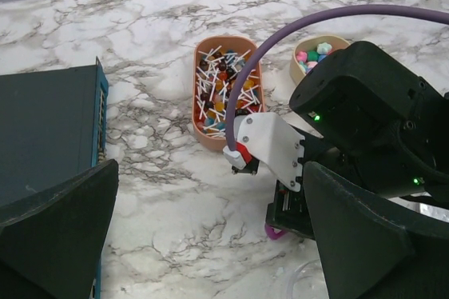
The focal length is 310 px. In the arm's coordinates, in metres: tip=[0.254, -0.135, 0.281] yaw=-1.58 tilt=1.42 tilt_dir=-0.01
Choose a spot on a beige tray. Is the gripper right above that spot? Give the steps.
Beige tray: at (306, 45)
Spot straight below the gripper: (213, 261)
Offset right in the image ≈ 0.147 m
Offset up in the image ≈ 0.327 m
Image right, in the arm's axes = (cos(yaw), sin(yaw)) = (cos(-1.58), sin(-1.58)) = (-0.009, -1.000)
Image up, in the arm's axes = (-sin(yaw), cos(yaw)) = (1.000, -0.009)
Move = offset right · image right + offset up · image up = 0.147 · (-0.009, -1.000) + 0.327 · (1.000, -0.009) = (0.326, -0.150) m
Target = tip + move = (0.254, -0.135) + (0.326, -0.150) = (0.580, -0.285) m
Distance to move = √(0.326² + (-0.150)²) = 0.359 m
Lined up (within 0.02 m)? 0.359 ≥ 0.02, so no
